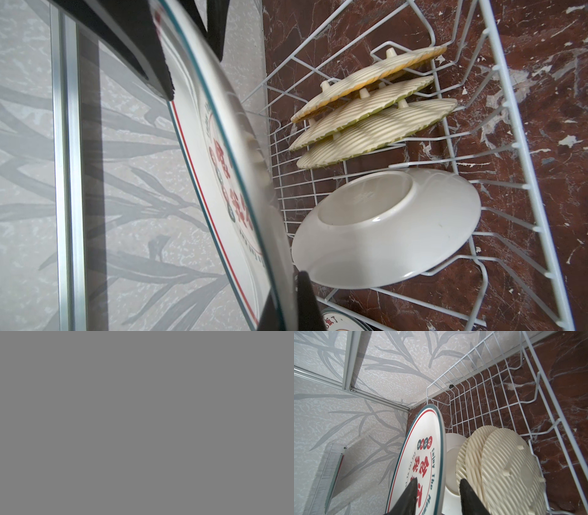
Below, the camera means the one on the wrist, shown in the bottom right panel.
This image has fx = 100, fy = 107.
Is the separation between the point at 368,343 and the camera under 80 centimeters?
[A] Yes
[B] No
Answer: [A]
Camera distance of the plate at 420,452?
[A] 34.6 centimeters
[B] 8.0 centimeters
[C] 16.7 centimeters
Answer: [C]
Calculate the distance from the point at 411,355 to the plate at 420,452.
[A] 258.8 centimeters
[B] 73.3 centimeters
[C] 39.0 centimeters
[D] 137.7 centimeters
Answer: [C]
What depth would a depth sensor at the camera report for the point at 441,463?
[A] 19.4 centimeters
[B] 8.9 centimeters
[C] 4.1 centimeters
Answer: [B]
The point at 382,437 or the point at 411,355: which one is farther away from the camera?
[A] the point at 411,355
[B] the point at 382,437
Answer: [B]
